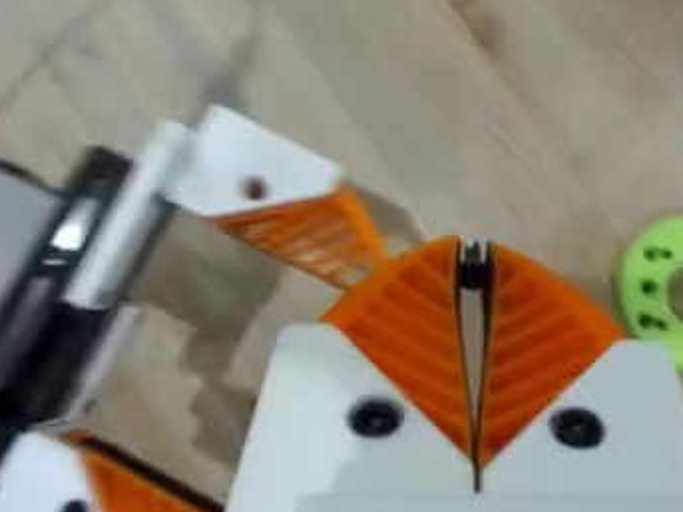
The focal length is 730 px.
- Need to know the nearer one: pixel (60, 220) or pixel (676, 66).
- Pixel (60, 220)
- Would you say pixel (347, 204) sits under 110 millimeters away from the camera?
- No
- Between pixel (602, 124) and pixel (309, 413), which is nearer the lens?
- Pixel (309, 413)
- Depth estimate for pixel (351, 234), please. Give it in millimeters.
- Approx. 280 millimeters
- Not the pixel distance, the real one: how far is pixel (60, 220) from pixel (602, 124) in millimeters?
- Approx. 306 millimeters
- Is distance camera to pixel (186, 252) smaller than 800 millimeters?
- Yes
